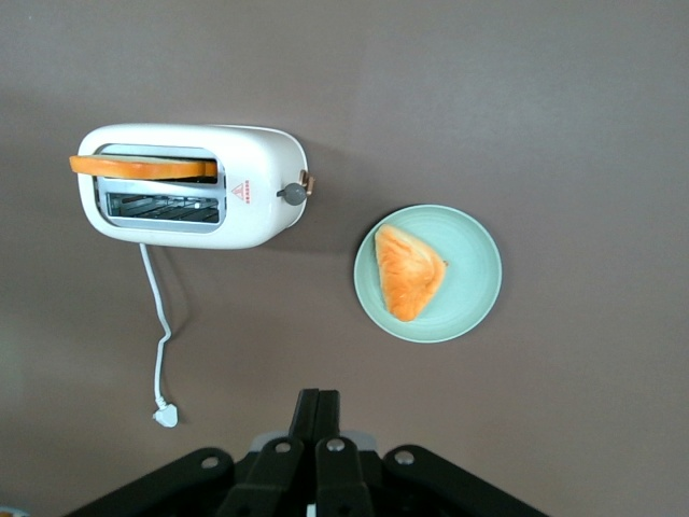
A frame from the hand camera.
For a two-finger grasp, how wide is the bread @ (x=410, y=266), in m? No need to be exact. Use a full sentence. Edge to edge, the bread @ (x=410, y=266) spans 0.09 meters.
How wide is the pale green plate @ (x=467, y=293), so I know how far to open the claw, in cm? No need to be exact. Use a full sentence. Side to side, the width of the pale green plate @ (x=467, y=293) is about 20 centimeters.
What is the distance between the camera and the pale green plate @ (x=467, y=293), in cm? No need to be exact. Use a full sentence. The pale green plate @ (x=467, y=293) sits 59 centimeters from the camera.
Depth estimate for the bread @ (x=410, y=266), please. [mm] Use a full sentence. From the viewpoint of this photo, the bread @ (x=410, y=266) is 546 millimeters away.
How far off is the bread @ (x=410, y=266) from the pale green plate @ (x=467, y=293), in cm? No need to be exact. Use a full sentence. The real-world distance between the pale green plate @ (x=467, y=293) and the bread @ (x=410, y=266) is approximately 10 centimeters.
